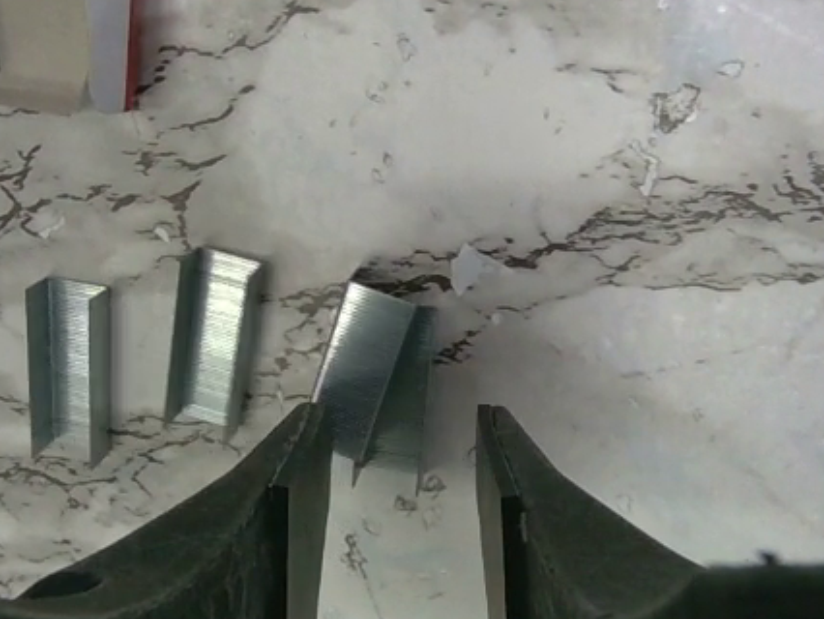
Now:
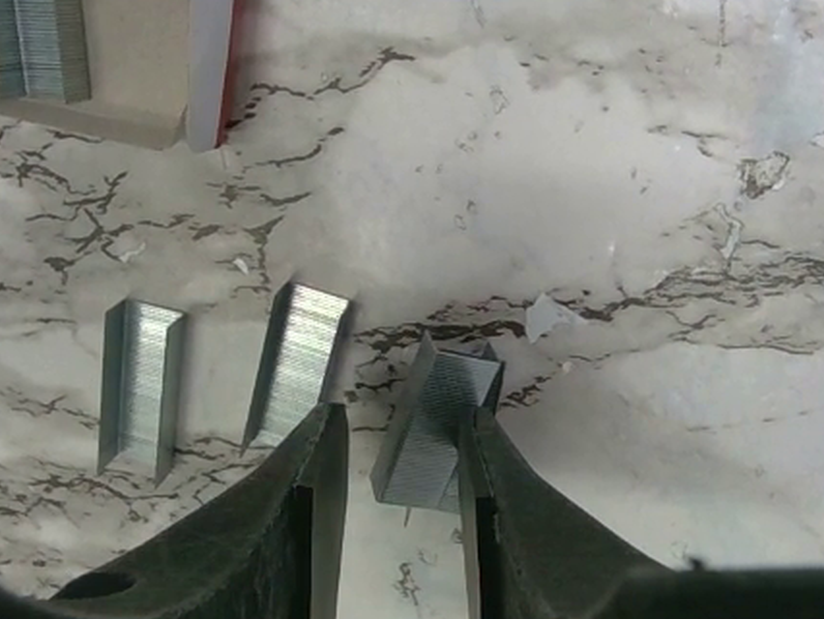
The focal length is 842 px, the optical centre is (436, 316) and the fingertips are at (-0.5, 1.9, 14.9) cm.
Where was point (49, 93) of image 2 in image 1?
out of view
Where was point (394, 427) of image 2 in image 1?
[328, 393]
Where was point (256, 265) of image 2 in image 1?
[177, 233]
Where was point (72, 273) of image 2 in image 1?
out of view
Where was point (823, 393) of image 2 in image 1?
[753, 330]
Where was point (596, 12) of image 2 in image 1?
out of view
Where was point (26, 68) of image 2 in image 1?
out of view
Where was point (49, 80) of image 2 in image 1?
out of view
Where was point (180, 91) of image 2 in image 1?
[85, 56]
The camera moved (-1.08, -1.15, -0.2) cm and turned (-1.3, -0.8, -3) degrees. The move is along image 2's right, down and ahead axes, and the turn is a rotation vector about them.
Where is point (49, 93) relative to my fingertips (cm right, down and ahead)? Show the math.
In image 1: out of view, so can't triangulate
Depth ≈ 14.0 cm
Right of the camera = (x − centre x) × depth / focal length = (49 − 436) × 14.0 / 842 = -6.4 cm
Down from the camera = (y − centre y) × depth / focal length = (93 − 316) × 14.0 / 842 = -3.7 cm
From the fingertips = (right, down, depth) − fingertips = (-6.4, -3.7, 14.0) − (-0.5, 1.9, 14.9) = (-5.9, -5.6, -0.9) cm
Between the fingers? no
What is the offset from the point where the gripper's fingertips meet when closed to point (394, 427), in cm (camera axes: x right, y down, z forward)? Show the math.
In image 1: (328, 393)
Lens distortion: small
Without the rotation = (328, 393) rotated by (1.3, 0.8, 3) degrees = (337, 368)
Disparity in y = 368 − 427 = -59 px
Pixels from centre = 368 − 316 = 52 px
Depth = (focal length × move down − pixels from centre × move ahead) / disparity = (842 × (-1.15) − 52 × (-0.2)) / (-59) = (-968.3 − (-10.4)) / (-59) = -957.9 / (-59) = 16.2 cm
Right of the camera = (x − centre x) × depth / focal length = (394 − 436) × 16.2 / 842 = -0.8 cm
Down from the camera = (y − centre y) × depth / focal length = (427 − 316) × 16.2 / 842 = 2.1 cm
From the fingertips = (right, down, depth) − fingertips = (-0.8, 2.1, 16.2) − (-0.5, 1.9, 14.9) = (-0.3, 0.2, 1.3) cm
Between the fingers? maybe
